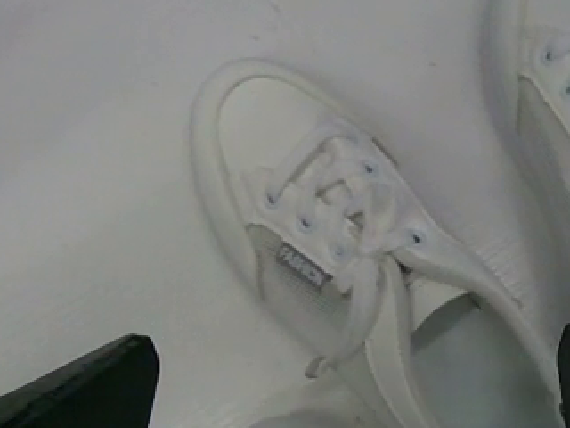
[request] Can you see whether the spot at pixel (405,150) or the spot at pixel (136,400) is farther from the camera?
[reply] the spot at pixel (405,150)
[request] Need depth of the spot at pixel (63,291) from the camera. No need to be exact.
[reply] 36 centimetres
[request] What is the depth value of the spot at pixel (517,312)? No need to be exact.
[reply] 25 centimetres
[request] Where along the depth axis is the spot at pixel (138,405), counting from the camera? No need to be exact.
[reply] 14 centimetres
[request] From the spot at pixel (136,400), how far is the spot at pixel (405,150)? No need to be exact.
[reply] 23 centimetres
